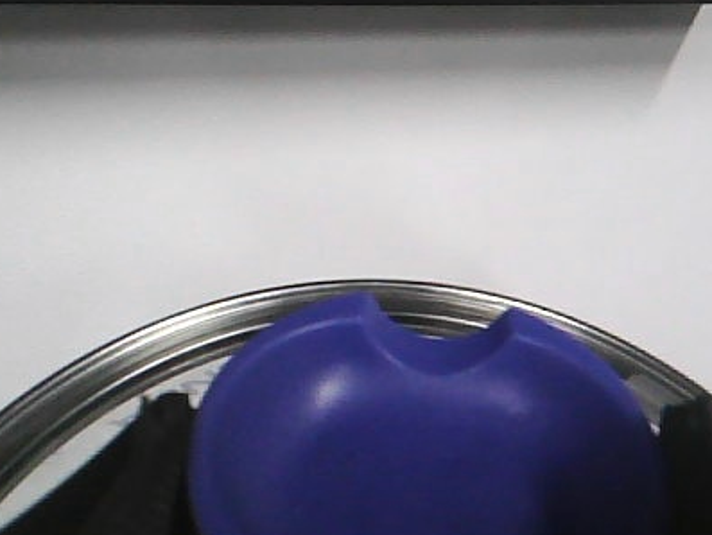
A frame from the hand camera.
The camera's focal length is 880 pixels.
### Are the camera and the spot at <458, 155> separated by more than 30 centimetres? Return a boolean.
true

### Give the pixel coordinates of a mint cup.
mint cup not found

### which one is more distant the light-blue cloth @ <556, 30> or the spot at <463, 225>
no light-blue cloth in this image

